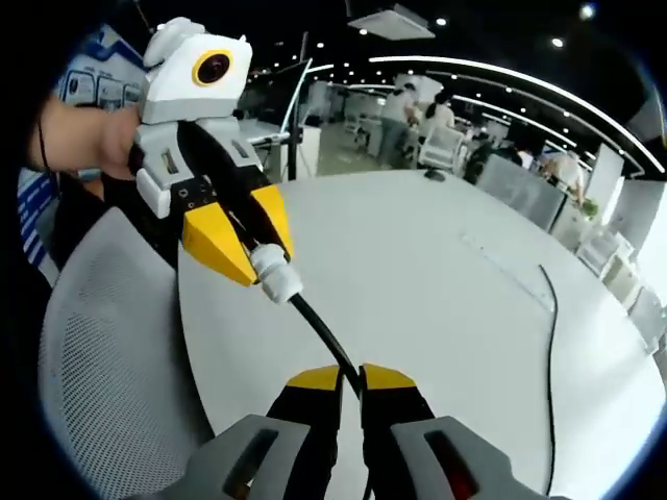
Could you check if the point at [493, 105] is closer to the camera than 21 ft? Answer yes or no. Yes.
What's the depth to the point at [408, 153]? 10.8 ft.
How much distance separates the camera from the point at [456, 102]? 8.3 ft.
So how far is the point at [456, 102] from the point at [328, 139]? 9.6 ft.
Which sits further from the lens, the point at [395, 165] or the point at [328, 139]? The point at [328, 139].
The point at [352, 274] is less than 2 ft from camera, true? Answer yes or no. Yes.
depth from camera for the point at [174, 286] 0.9 ft.
